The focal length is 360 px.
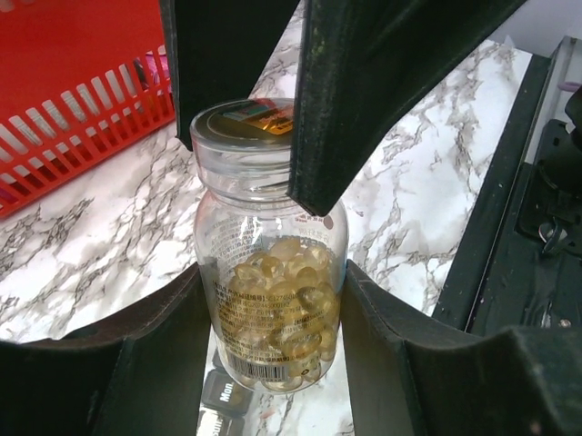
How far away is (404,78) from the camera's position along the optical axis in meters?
0.081

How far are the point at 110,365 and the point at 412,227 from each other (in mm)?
366

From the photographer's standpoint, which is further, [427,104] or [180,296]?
[427,104]

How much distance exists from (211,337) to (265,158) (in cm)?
27.5

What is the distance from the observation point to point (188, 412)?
0.354 feet

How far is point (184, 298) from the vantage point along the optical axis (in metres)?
0.103

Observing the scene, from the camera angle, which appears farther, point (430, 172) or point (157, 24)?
point (430, 172)

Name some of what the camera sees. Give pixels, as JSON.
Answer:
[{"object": "clear bottle", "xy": [264, 227]}]

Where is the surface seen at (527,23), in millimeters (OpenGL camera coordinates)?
(386, 328, -580)

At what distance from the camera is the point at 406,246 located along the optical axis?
0.378 metres

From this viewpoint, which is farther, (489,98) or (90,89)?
(489,98)

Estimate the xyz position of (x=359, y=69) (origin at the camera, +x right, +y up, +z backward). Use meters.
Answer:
(0.012, 0.029, -0.067)

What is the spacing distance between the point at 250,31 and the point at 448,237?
341 millimetres

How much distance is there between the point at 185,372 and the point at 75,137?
1.184 feet

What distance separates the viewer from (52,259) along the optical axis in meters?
0.361

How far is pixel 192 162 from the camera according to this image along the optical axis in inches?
16.92

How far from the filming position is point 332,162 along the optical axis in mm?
75

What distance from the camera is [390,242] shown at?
1.247ft
